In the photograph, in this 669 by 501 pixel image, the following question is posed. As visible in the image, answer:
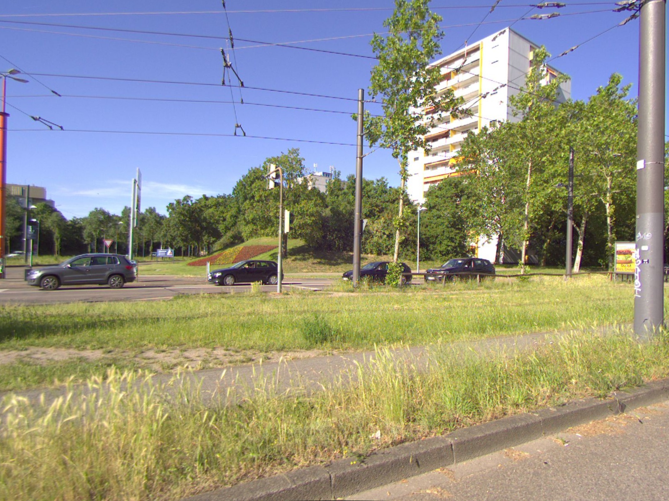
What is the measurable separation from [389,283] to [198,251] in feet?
148

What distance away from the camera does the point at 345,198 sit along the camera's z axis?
180 ft

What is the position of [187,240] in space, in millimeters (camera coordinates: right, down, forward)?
(-21834, -1391, 61779)

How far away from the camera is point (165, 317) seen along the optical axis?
25.3ft

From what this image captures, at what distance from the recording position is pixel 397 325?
291 inches

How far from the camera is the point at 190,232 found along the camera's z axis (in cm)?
5597

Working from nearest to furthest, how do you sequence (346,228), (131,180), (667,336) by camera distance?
(667,336), (131,180), (346,228)

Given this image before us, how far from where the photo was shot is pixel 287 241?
49353 mm

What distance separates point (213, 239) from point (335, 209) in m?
27.1

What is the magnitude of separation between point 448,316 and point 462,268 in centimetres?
1238

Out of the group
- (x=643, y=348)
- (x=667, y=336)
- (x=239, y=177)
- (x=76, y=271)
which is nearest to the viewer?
(x=643, y=348)

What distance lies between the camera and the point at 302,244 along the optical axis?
156 feet

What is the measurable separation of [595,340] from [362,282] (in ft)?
41.8

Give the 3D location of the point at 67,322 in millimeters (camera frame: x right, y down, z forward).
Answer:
(-4746, 1227, 7402)

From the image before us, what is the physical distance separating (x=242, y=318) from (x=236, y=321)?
0.31 metres

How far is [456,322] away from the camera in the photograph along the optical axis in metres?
7.83

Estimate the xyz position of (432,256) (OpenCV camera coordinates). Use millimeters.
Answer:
(11915, 760, 49832)

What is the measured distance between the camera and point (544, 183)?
5168 centimetres

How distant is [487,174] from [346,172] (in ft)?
64.6

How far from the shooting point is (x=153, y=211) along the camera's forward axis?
261 ft

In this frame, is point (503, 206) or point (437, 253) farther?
point (503, 206)

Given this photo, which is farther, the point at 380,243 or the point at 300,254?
the point at 380,243

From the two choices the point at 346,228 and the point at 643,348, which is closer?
the point at 643,348
